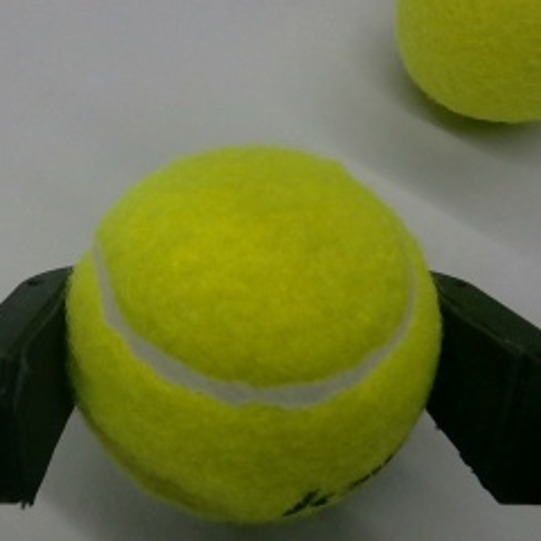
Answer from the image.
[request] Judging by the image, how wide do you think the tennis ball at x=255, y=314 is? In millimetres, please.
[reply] 57 millimetres
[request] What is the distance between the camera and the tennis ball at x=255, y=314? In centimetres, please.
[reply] 6.6 centimetres
